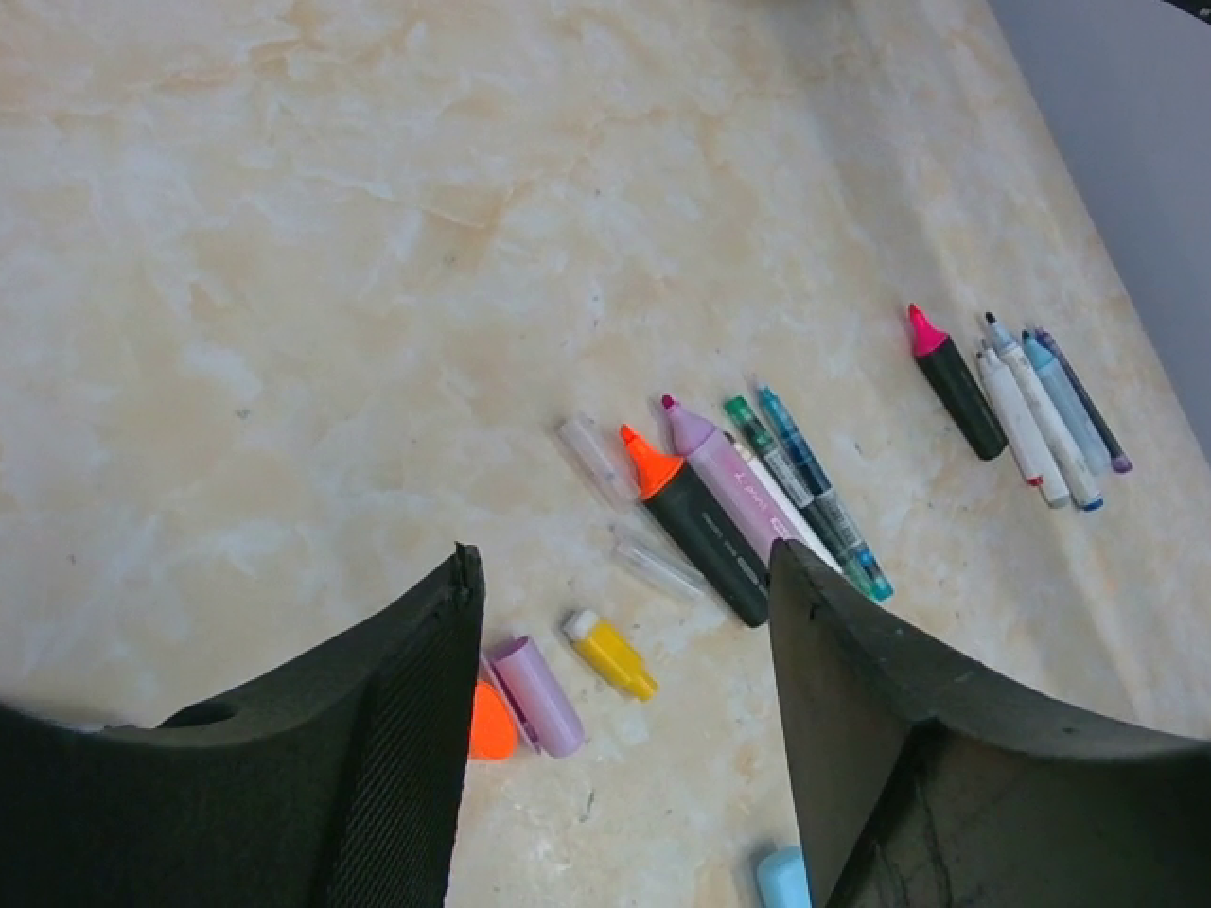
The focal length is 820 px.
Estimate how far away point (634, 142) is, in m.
0.393
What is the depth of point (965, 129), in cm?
57.7
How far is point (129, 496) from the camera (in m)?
0.239
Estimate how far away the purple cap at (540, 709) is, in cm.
26.9
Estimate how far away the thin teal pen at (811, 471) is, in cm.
39.0
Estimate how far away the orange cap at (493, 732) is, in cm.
24.1
